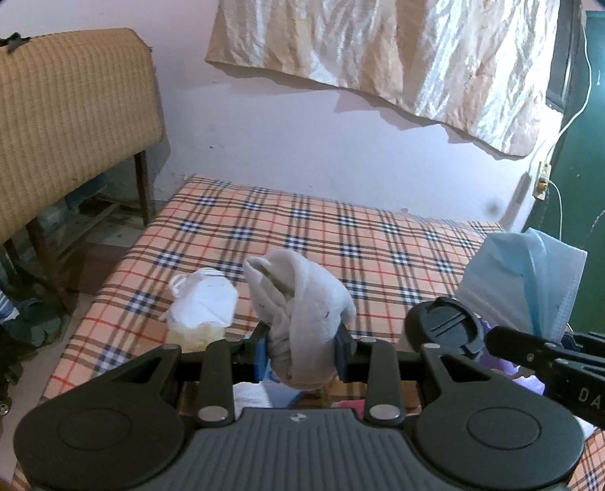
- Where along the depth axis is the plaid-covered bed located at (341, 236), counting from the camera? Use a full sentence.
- From the viewpoint of this photo, the plaid-covered bed located at (341, 236) is 54.8 centimetres away.
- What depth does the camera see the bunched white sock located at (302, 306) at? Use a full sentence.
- The distance from the camera to the bunched white sock located at (302, 306) comes out to 12.1 centimetres.
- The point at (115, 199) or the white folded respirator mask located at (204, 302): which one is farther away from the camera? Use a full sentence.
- In terms of distance to the camera, between the point at (115, 199) and the white folded respirator mask located at (204, 302) the larger belongs to the point at (115, 199).
